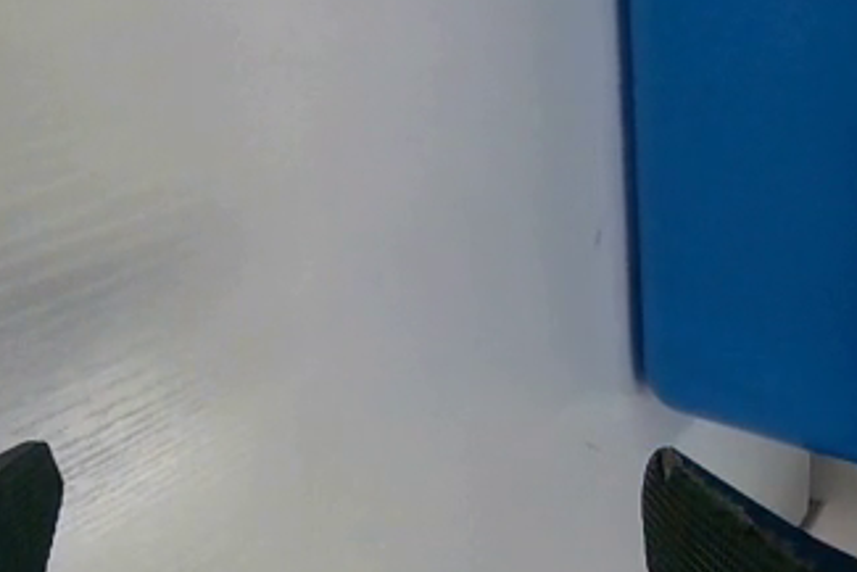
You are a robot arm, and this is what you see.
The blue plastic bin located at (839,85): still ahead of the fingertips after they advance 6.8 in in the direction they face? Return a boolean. true
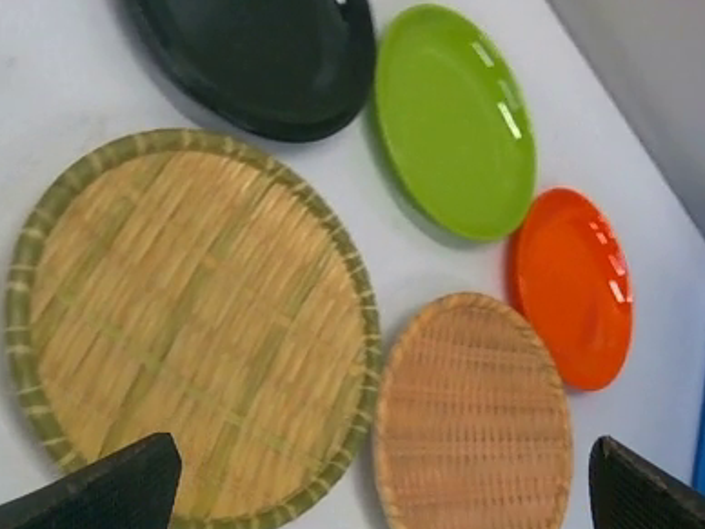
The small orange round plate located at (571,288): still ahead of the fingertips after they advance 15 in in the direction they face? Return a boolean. false
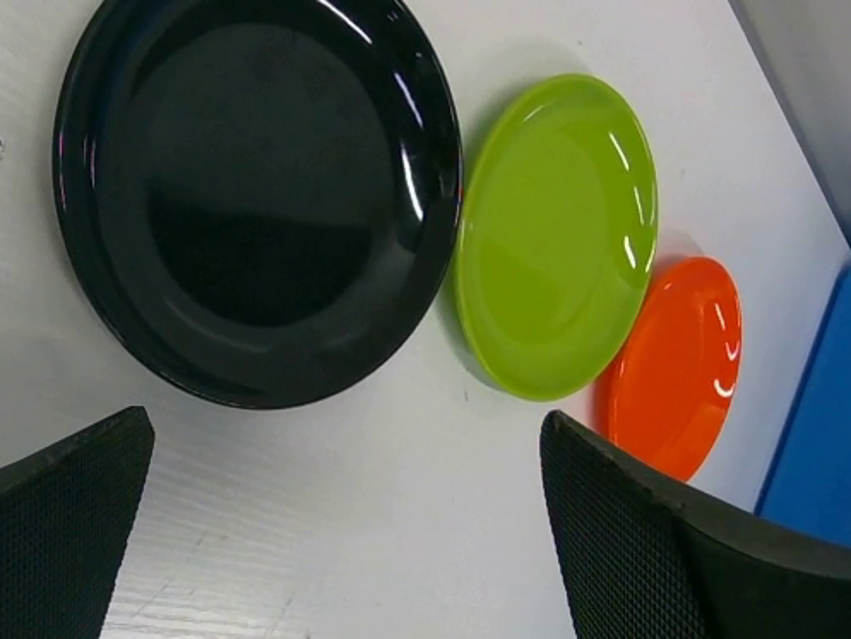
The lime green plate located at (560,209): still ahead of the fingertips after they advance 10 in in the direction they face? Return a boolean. false
